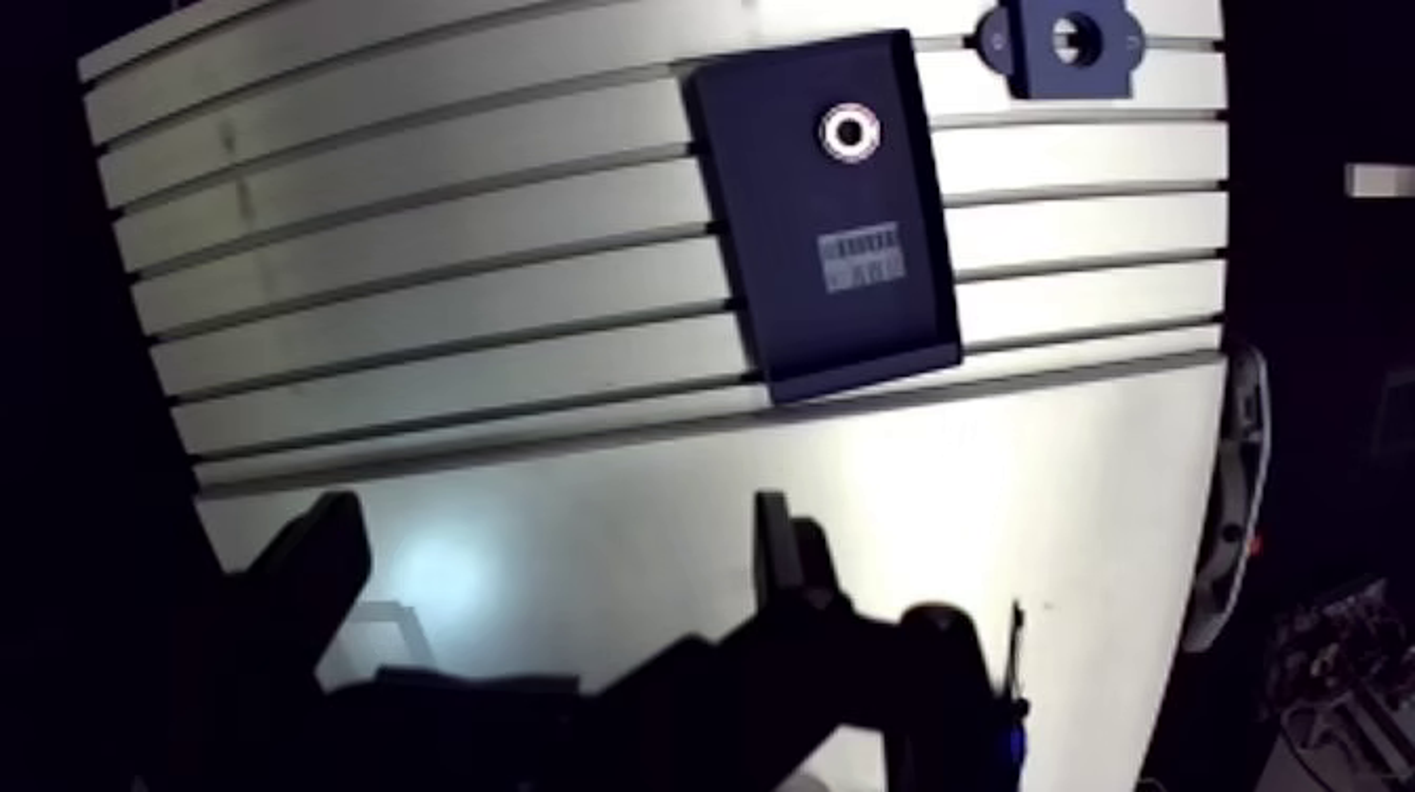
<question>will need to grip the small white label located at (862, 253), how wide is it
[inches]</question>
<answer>approx. 1.4 inches</answer>
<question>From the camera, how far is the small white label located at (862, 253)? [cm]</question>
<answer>approx. 48.2 centimetres</answer>
